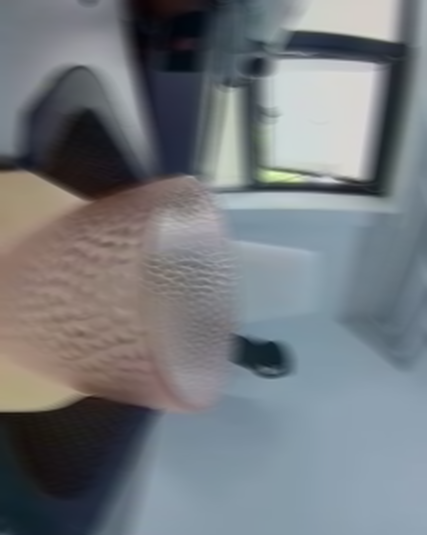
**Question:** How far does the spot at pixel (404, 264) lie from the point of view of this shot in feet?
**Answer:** 4.6 ft

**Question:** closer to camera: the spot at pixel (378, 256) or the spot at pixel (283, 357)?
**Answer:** the spot at pixel (283, 357)

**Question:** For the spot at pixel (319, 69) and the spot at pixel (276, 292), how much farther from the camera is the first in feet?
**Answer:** 2.9 ft

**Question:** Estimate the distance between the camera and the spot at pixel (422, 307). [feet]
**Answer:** 3.8 ft

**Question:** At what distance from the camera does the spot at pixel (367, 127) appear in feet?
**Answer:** 4.4 ft

